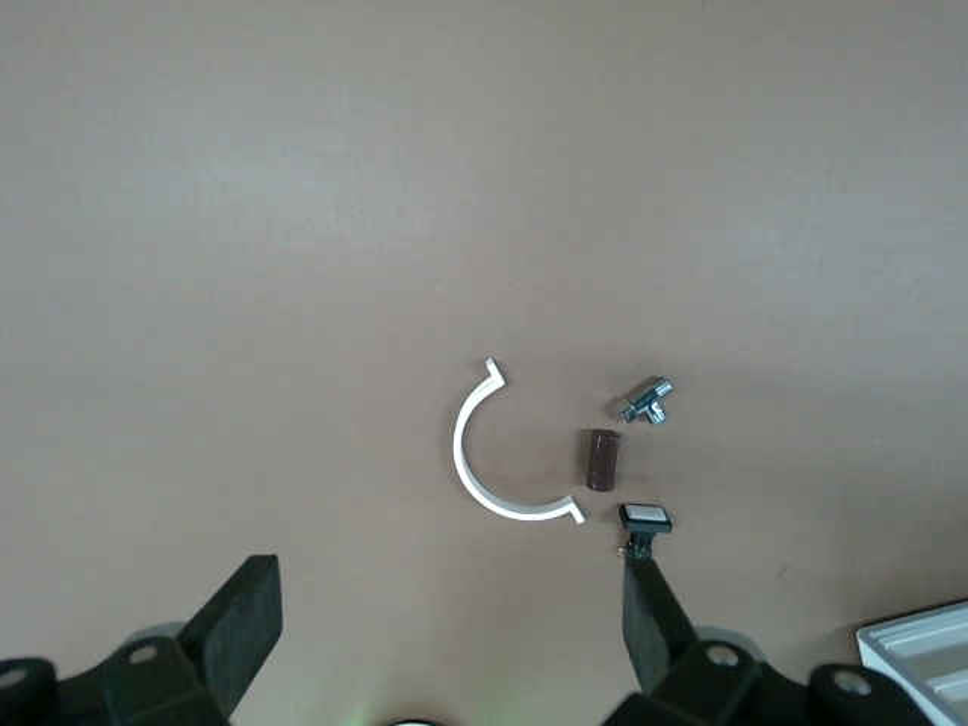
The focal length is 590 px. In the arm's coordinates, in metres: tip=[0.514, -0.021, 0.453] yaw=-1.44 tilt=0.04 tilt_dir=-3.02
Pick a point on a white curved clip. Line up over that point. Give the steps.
White curved clip: at (492, 384)
Going straight down, the gripper lands at: (479, 371)
Error right in the image ≈ 0.014 m
Error up in the image ≈ -0.012 m
Image right, in the arm's axes = (cos(yaw), sin(yaw)) = (cos(-1.44), sin(-1.44)) = (0.130, -0.991)
Image up, in the arm's axes = (-sin(yaw), cos(yaw)) = (0.991, 0.130)
Move = error right × image right + error up × image up = 0.014 × (0.130, -0.991) + (-0.012) × (0.991, 0.130) = (-0.010, -0.015) m
New position = tip + move = (0.514, -0.021) + (-0.010, -0.015) = (0.504, -0.036) m
Length of the move = √((-0.010)² + (-0.015)²) = 0.018 m
Already lined up (within 0.02 m)? 0.018 < 0.02, so yes
